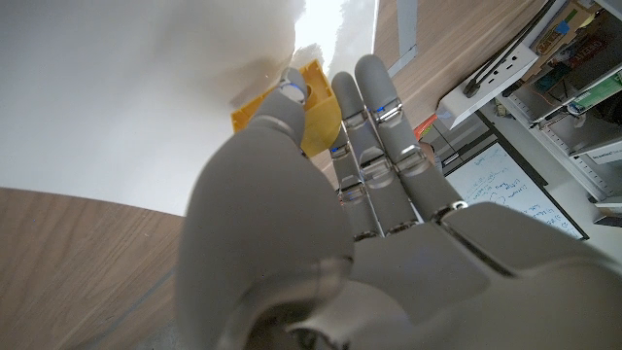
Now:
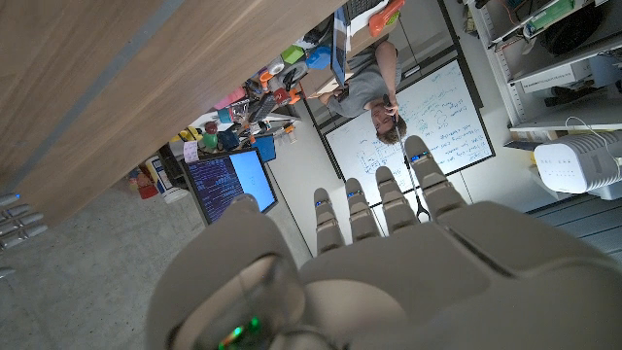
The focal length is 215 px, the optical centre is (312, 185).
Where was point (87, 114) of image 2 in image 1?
[165, 284]
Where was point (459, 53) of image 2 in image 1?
[498, 137]
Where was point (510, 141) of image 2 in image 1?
[601, 217]
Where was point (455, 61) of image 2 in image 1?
[496, 144]
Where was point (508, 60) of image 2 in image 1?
[560, 135]
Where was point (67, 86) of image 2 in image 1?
[155, 274]
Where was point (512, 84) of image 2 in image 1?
[576, 157]
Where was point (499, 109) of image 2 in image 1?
[568, 183]
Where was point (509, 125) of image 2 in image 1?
[592, 200]
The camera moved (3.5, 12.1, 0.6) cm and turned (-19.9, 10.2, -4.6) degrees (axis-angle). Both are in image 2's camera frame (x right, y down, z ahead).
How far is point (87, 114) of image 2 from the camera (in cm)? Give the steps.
In image 1: (165, 284)
Lens distortion: small, but non-square pixels can throw off triangulation
Depth ≈ 37.6 cm
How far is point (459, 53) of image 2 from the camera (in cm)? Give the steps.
In image 1: (498, 137)
Lens distortion: small, but non-square pixels can throw off triangulation
Depth ≈ 166.1 cm
